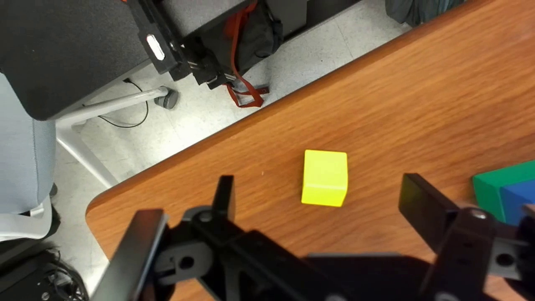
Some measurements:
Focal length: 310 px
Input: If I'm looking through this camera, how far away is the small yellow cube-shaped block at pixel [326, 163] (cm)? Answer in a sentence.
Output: The estimated depth of the small yellow cube-shaped block at pixel [326, 163] from the camera is 21.2 centimeters.
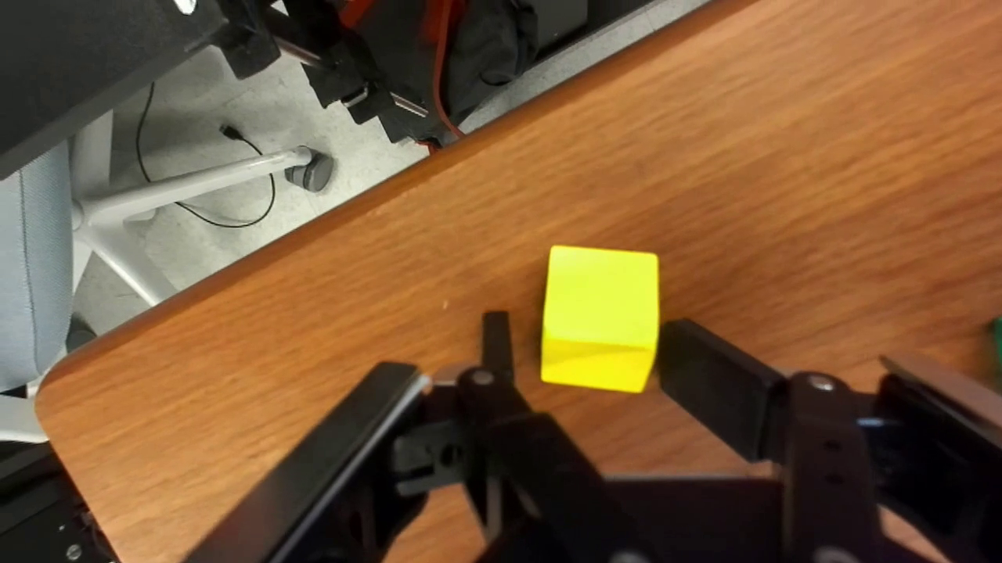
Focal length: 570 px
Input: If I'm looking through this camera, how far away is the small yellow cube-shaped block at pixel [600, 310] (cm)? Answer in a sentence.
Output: The estimated depth of the small yellow cube-shaped block at pixel [600, 310] from the camera is 15.1 centimeters.
